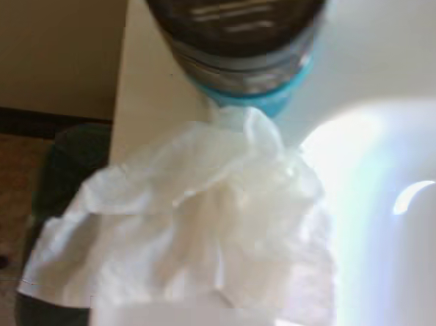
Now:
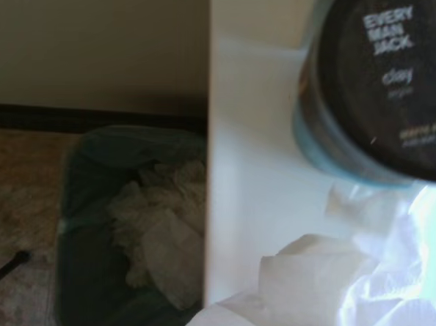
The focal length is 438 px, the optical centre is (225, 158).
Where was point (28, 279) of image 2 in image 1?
[4, 284]
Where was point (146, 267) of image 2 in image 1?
hidden
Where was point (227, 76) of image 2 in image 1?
[139, 27]
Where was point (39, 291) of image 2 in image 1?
[13, 296]
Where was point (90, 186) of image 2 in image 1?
[65, 185]
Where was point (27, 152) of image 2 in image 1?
[16, 157]
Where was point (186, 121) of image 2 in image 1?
hidden
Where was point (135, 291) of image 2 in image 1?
hidden
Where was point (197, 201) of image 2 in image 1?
hidden
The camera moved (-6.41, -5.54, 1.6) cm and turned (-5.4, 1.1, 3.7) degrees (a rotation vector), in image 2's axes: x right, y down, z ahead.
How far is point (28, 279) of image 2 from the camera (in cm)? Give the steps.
Same point in image 1: (4, 284)
Lens distortion: small
Without the rotation = (4, 284) rotated by (5.4, -1.1, -3.7) degrees = (6, 255)
Parallax in y = 255 - 279 = -24 px
Pixels from centre = 255 - 158 = 97 px
Depth = (focal length * move down - pixels from centre * move ahead) / parallax = (438 * (-5.54) - 97 * 1.6) / (-24) = (-2426.52 - 155.2) / (-24) = -2581.72 / (-24) = 107.6 cm
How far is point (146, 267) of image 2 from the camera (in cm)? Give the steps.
Same point in image 1: hidden, so can't triangulate
Depth: about 89.8 cm
